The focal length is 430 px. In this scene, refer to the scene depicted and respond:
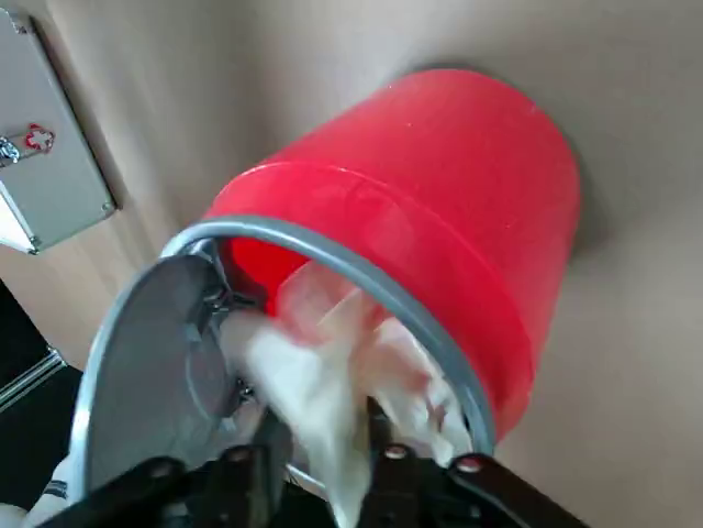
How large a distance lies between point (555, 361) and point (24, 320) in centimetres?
145.2

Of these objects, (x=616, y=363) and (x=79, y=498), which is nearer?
(x=79, y=498)

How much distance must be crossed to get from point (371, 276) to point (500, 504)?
68 mm

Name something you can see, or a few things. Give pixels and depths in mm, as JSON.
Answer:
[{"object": "raised lid", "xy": [143, 374], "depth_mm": 146}, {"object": "can", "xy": [460, 198], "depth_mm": 162}, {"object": "wrinkled gloves", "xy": [317, 374], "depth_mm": 151}]

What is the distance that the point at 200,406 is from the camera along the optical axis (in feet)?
0.598

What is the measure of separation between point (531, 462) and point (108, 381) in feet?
1.549

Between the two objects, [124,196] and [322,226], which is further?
[124,196]

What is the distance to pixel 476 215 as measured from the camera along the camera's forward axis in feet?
0.529

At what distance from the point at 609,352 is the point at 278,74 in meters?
0.356

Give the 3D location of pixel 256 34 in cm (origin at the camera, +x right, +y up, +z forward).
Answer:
(-7.8, 18.8, 34.3)

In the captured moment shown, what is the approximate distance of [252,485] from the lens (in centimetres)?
10.1

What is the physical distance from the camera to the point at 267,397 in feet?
0.515

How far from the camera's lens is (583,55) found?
0.246m

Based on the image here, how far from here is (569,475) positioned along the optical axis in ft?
1.470

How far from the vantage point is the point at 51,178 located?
1.677ft

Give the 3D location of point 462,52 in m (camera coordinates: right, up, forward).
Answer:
(0.072, 0.140, 0.277)

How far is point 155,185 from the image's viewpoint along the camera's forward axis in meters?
0.527

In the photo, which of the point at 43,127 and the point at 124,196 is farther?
the point at 124,196
